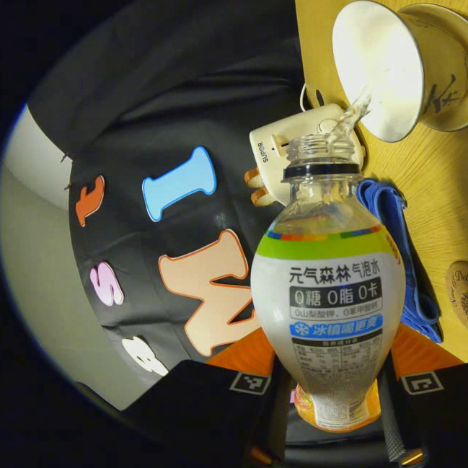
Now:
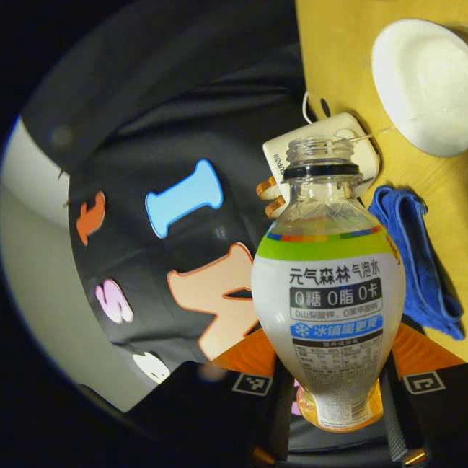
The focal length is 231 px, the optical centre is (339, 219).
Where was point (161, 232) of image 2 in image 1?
[155, 216]
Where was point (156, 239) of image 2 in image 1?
[150, 222]
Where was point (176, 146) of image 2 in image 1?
[175, 133]
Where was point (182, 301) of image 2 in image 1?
[171, 285]
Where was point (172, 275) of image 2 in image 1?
[163, 260]
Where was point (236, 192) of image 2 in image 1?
[229, 180]
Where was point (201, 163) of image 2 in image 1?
[197, 150]
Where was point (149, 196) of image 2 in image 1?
[146, 181]
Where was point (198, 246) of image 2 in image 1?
[189, 231]
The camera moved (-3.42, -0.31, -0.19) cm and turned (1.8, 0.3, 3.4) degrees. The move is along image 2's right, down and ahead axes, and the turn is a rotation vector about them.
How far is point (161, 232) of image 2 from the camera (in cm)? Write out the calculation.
Same point in image 1: (155, 216)
Lens distortion: too large to triangulate
Depth ≈ 59.0 cm
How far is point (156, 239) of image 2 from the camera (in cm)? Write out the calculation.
Same point in image 1: (150, 222)
Lens distortion: too large to triangulate
Depth ≈ 58.5 cm
